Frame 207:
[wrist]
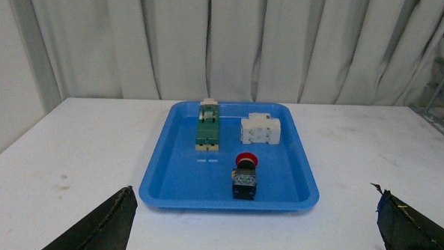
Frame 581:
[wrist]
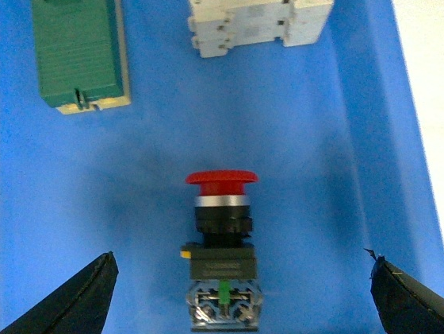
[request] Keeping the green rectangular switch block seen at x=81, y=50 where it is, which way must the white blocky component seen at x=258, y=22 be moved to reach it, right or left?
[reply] left
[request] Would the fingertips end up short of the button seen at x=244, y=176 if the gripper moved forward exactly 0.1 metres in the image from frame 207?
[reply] yep
